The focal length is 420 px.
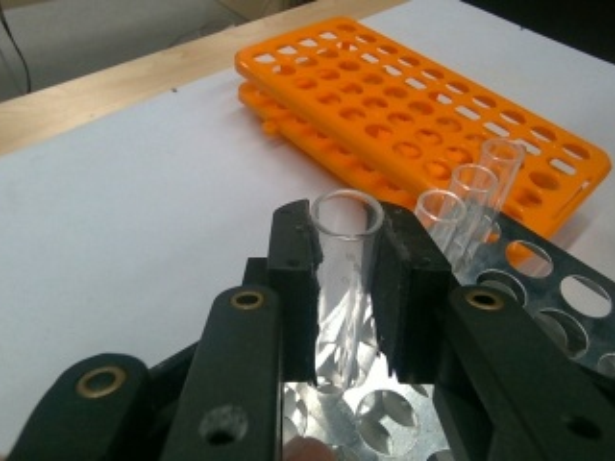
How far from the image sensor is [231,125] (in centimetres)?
32.9

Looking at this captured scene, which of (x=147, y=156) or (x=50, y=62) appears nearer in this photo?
(x=147, y=156)

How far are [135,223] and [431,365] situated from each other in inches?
8.70

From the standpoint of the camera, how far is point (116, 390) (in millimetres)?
57

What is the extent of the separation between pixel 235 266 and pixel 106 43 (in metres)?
1.811

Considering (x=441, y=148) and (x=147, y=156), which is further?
(x=147, y=156)

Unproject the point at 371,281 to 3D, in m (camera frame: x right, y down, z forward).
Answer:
(0.015, 0.012, 0.099)

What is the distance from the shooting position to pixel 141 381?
2.32 inches

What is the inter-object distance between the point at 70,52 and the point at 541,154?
182.5cm

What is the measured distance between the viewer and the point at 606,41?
0.691 m

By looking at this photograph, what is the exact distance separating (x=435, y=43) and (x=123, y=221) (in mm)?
376

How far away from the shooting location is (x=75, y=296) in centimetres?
22.2

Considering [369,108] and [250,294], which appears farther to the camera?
[369,108]

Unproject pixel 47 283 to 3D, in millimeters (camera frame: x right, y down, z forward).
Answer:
(-144, 29, 226)

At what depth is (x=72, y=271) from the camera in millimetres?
232

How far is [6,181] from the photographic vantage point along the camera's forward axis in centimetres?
27.2

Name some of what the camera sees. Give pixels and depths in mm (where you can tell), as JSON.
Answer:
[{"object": "glass tube", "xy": [344, 279]}, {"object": "metal rack", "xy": [562, 315], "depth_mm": 154}]

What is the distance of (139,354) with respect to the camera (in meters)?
0.204
